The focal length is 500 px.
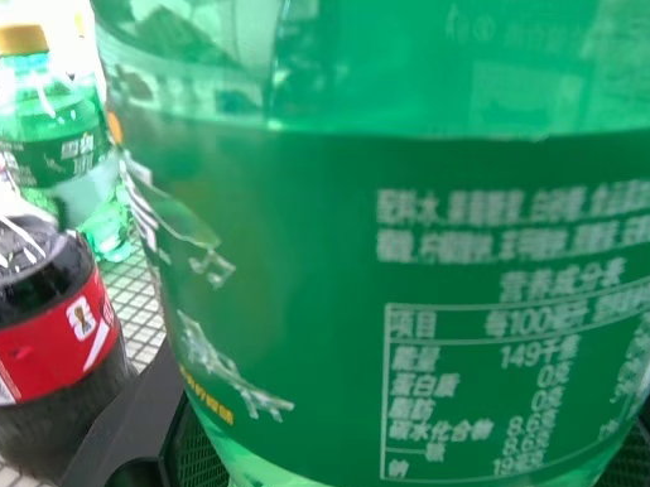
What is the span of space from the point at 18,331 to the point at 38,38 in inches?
7.86

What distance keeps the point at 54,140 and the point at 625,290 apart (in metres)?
0.33

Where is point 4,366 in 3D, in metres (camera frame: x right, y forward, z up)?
(-0.113, 0.175, -0.044)

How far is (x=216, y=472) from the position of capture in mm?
71

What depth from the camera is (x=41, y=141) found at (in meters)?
0.30

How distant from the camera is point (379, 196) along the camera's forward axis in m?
0.04

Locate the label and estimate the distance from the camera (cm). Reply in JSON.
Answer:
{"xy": [438, 338], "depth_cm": 4.7}

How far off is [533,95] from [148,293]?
331mm

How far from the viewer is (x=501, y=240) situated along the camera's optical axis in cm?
4.3

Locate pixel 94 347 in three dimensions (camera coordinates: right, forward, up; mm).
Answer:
(-92, 198, -41)

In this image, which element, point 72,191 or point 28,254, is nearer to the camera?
point 28,254

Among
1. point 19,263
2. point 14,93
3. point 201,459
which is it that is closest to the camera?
point 201,459

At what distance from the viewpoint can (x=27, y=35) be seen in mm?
290

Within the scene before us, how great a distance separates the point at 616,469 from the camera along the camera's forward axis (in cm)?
6.4

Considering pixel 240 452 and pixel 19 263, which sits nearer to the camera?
pixel 240 452

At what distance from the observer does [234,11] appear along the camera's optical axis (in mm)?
42

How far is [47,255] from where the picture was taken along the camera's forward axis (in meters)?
0.18
